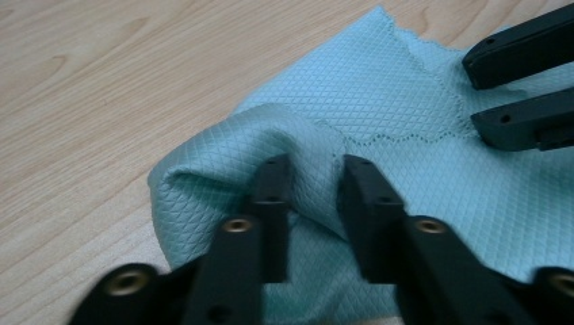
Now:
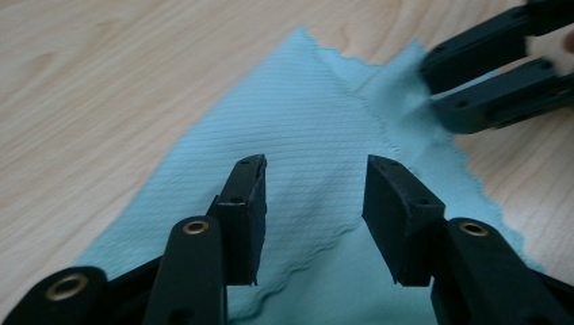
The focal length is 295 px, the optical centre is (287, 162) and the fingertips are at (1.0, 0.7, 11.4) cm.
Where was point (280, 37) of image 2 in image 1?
[357, 16]
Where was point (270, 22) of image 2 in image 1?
[348, 1]
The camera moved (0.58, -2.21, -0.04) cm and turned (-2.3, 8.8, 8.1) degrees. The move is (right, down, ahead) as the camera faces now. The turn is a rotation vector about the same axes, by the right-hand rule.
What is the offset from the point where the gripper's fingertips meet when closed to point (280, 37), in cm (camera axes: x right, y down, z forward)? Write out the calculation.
In image 1: (357, 16)
Lens distortion: small
With the camera's turn undone = (357, 16) rotated by (2.3, -8.8, -8.1) degrees = (290, -1)
Disparity in y = -1 - 37 = -38 px
Pixels from centre = -1 - 162 = -163 px
Depth = (focal length * move down - pixels from centre * move ahead) / disparity = (295 * (-2.21) - (-163) * (-0.04)) / (-38) = (-651.95 - 6.52) / (-38) = -658.47 / (-38) = 17.3 cm
Right of the camera = (x - centre x) * depth / focal length = (280 - 287) * 17.3 / 295 = -0.4 cm
Down from the camera = (y - centre y) * depth / focal length = (37 - 162) * 17.3 / 295 = -7.3 cm
Offset = (right, down, depth) - fingertips = (-0.4, -7.3, 17.3) - (1.0, 0.7, 11.4) = (-1.4, -8.0, 5.9) cm
Would the fingertips close on that exact spot? no
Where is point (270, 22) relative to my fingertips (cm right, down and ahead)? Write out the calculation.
In image 1: (348, 1)
Lens distortion: small
With the camera's turn undone = (348, 1) rotated by (2.3, -8.8, -8.1) degrees = (279, -16)
Disparity in y = -16 - 22 = -38 px
Pixels from centre = -16 - 162 = -178 px
Depth = (focal length * move down - pixels from centre * move ahead) / disparity = (295 * (-2.21) - (-178) * (-0.04)) / (-38) = (-651.95 - 7.12) / (-38) = -659.07 / (-38) = 17.3 cm
Right of the camera = (x - centre x) * depth / focal length = (270 - 287) * 17.3 / 295 = -1.0 cm
Down from the camera = (y - centre y) * depth / focal length = (22 - 162) * 17.3 / 295 = -8.2 cm
Offset = (right, down, depth) - fingertips = (-1.0, -8.2, 17.3) - (1.0, 0.7, 11.4) = (-2.0, -8.9, 5.9) cm
Would the fingertips close on that exact spot? no
